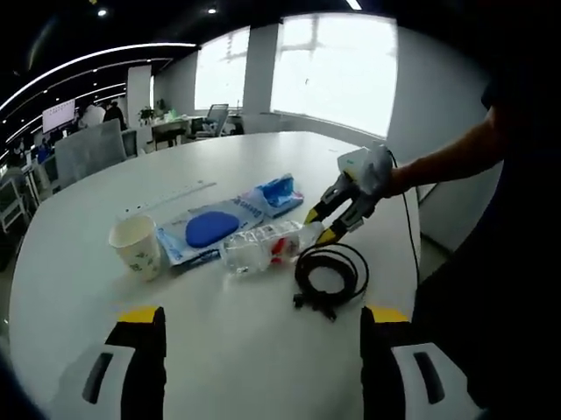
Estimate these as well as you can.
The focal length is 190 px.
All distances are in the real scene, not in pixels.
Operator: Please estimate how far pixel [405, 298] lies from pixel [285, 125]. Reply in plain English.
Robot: distance from pixel [405, 298] to pixel [285, 125] is roughly 2680 mm
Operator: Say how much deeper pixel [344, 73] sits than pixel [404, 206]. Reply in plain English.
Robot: The depth offset of pixel [344, 73] relative to pixel [404, 206] is 1090 mm.
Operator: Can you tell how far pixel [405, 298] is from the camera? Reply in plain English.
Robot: The camera sees pixel [405, 298] at a depth of 245 mm.
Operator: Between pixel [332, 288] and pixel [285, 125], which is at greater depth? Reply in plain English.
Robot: Ranking pixel [332, 288] and pixel [285, 125] by depth, the farther comes out as pixel [285, 125].
